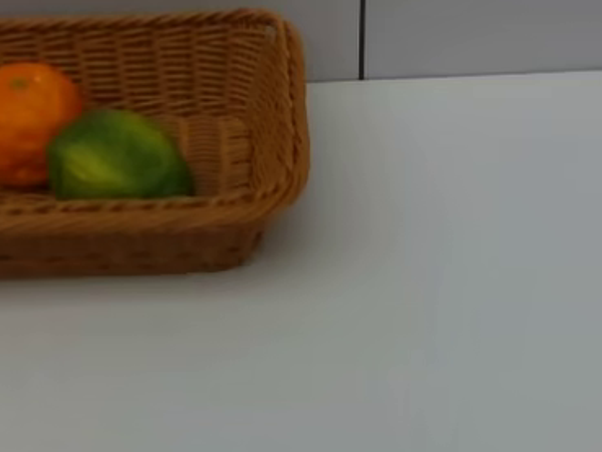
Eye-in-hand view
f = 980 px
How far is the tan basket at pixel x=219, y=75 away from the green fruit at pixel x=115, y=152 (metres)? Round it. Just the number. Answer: 0.14
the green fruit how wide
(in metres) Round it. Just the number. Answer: 0.07
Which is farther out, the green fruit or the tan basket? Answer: tan basket
